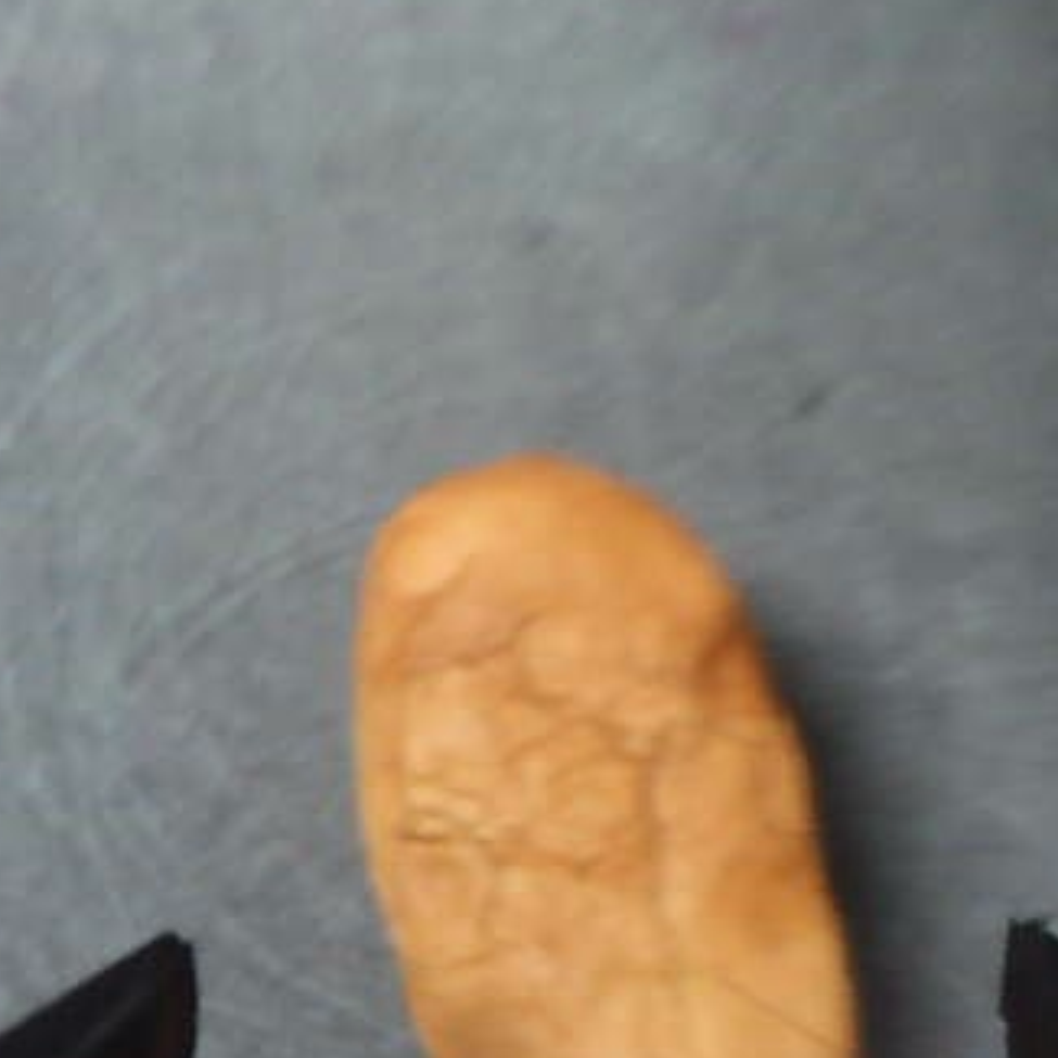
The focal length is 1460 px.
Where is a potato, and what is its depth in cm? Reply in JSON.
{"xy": [607, 864], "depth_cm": 15.5}
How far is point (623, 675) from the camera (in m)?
0.16
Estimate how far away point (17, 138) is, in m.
0.23
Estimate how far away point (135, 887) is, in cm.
19.7
